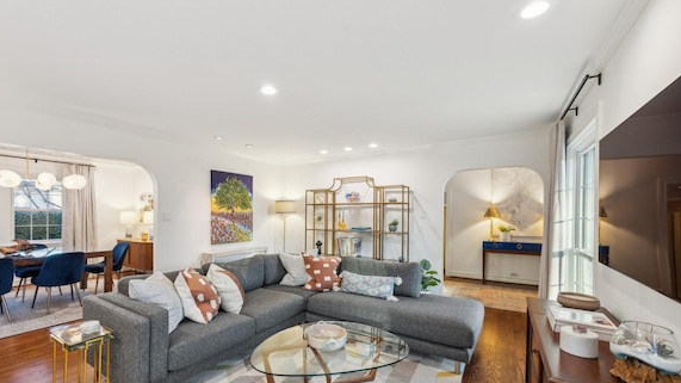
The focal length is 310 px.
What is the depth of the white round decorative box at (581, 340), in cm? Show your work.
Edge pixels: (558, 342), (599, 342)
Real size: about 17.0 cm
Size in the image = 599 - 558 = 41 px
Distance from the camera = focal length * real size / size in the image = 310 * 17.0 / 41 = 128.5 cm
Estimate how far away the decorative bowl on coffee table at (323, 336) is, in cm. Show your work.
Edge pixels: (304, 335), (347, 335)
Real size: about 32.2 cm
Size in the image = 347 - 304 = 43 px
Distance from the camera = focal length * real size / size in the image = 310 * 32.2 / 43 = 232.1 cm
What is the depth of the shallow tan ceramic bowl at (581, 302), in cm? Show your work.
Edge pixels: (556, 297), (600, 304)
Real size: about 27.1 cm
Size in the image = sqrt((600 - 556)^2 + (304 - 297)^2) = 45 px
Distance from the camera = focal length * real size / size in the image = 310 * 27.1 / 45 = 186.7 cm
